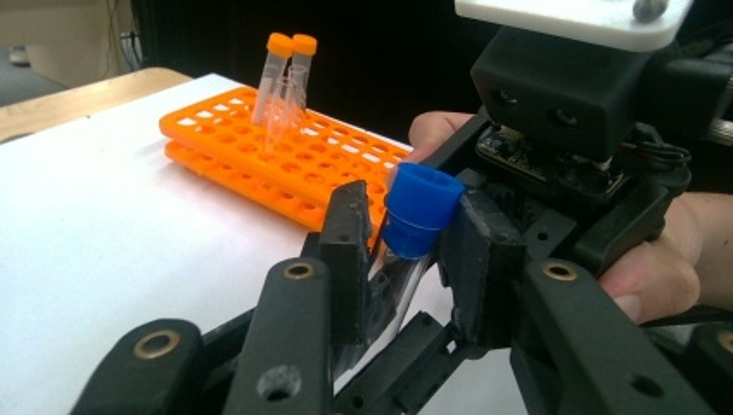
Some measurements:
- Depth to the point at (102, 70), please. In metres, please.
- ~1.534 metres
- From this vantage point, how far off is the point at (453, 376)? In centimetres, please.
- ~24.3 centimetres
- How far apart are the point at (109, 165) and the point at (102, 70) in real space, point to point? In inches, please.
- ~61.5 inches
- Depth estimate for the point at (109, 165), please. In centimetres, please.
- ~33.8 centimetres
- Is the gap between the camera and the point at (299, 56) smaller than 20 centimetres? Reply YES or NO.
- NO
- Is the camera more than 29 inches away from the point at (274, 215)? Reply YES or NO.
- NO
